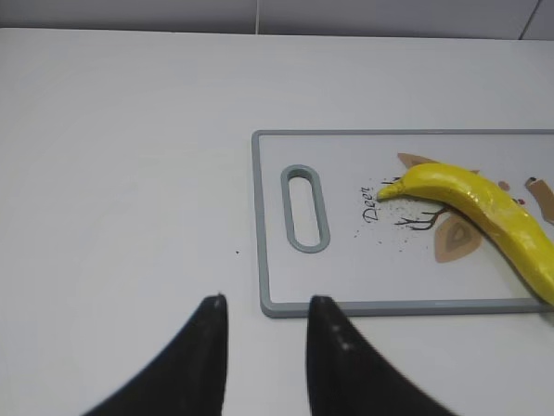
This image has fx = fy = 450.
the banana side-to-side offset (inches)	right: 7.0
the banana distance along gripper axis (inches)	12.3
